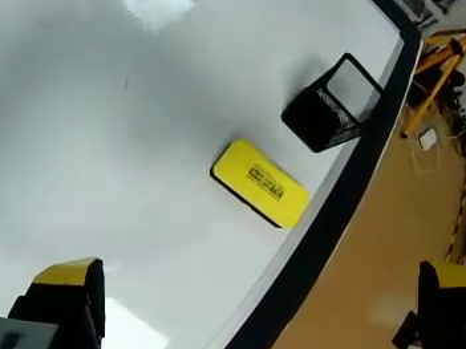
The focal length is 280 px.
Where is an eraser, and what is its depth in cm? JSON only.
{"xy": [258, 182], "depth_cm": 29.8}
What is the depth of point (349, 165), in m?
0.388
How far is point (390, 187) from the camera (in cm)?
151.2
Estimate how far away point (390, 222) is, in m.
1.447
